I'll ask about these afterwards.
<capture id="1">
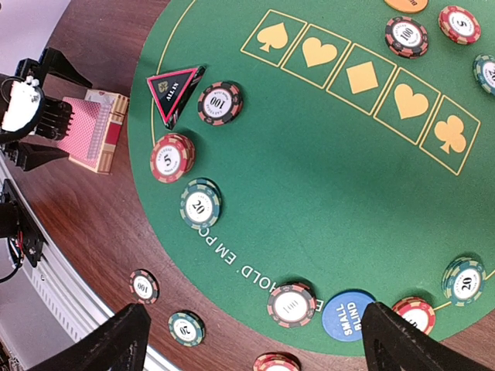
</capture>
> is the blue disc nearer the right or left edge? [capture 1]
right
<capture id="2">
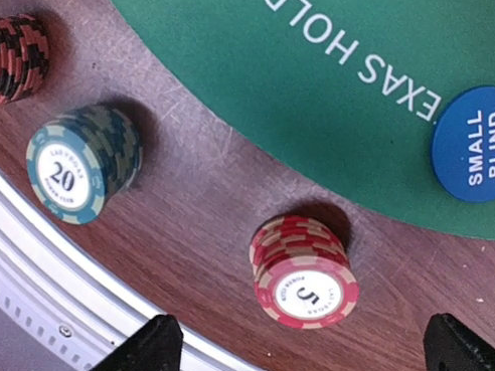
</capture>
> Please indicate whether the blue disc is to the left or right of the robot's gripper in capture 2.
right
